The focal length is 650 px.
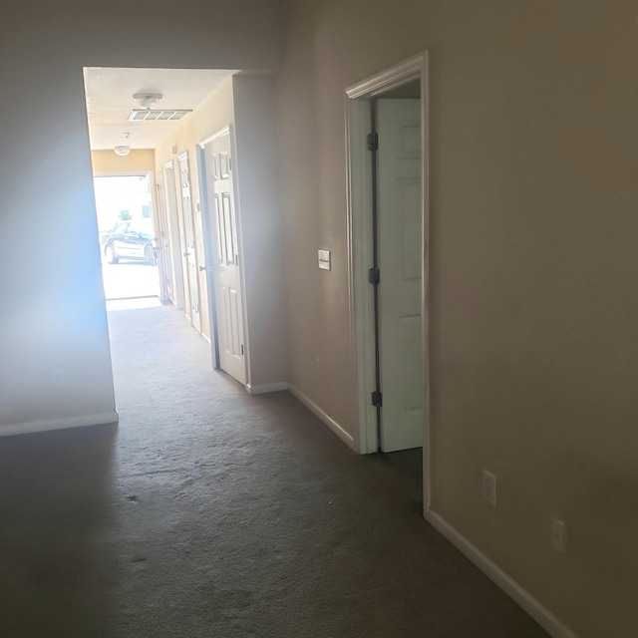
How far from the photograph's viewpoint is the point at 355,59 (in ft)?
11.3

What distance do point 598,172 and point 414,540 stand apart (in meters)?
1.80

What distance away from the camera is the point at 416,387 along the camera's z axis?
390cm

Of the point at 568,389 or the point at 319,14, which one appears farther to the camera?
the point at 319,14

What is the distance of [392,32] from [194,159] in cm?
428

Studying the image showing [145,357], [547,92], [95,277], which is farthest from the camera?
[145,357]

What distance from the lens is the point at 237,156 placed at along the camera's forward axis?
491 centimetres

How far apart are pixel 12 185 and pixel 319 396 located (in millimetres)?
2484

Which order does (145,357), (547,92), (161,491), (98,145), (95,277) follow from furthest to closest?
1. (98,145)
2. (145,357)
3. (95,277)
4. (161,491)
5. (547,92)

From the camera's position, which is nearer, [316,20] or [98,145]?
[316,20]

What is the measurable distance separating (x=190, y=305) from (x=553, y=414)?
6643 millimetres

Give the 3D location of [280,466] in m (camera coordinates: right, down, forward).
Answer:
(-0.22, 0.86, 3.78)

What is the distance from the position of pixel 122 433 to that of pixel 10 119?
2.19 meters

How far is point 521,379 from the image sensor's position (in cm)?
230

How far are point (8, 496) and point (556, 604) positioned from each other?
9.25ft

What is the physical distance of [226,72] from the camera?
15.4ft

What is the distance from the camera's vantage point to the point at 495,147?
234 centimetres

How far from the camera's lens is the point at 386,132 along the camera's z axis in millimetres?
3561

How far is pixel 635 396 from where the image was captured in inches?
71.1

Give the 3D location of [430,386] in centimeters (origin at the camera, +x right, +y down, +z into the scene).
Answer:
(50, 30, 294)

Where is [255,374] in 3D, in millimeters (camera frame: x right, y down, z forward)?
(-509, 445, 5215)

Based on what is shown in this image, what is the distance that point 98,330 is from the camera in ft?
15.0

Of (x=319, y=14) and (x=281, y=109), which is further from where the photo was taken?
(x=281, y=109)
